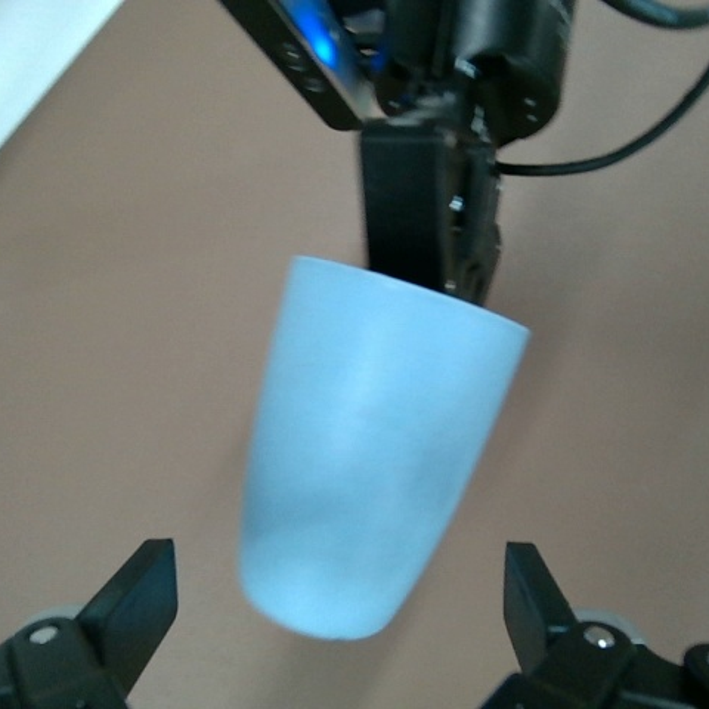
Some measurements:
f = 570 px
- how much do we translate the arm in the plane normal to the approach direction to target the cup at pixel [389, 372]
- 0.6 inches right, 2.3 inches up
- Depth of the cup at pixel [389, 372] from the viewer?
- 6.2 inches
